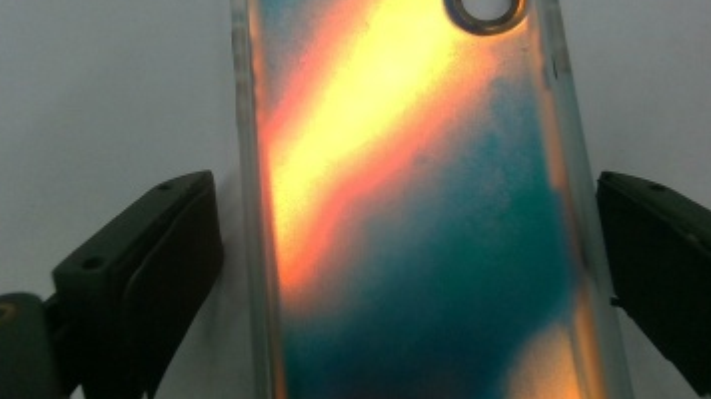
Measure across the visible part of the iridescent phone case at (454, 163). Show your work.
Actual size ≈ 8.2 cm
Edge pixels: (243, 178), (585, 154)
Apparent size = √((585 − 243)² + (178 − 154)²) = 343 px
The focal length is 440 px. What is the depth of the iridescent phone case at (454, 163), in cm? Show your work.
Distance from the camera = focal length × actual size ÷ apparent size = 440 × 8.2 ÷ 343 = 10.5 cm
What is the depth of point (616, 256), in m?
0.082
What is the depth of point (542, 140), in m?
0.104
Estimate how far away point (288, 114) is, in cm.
10.5
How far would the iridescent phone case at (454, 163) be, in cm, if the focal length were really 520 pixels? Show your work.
Distance from the camera = focal length × actual size ÷ apparent size = 520 × 8.2 ÷ 343 = 12.4 cm
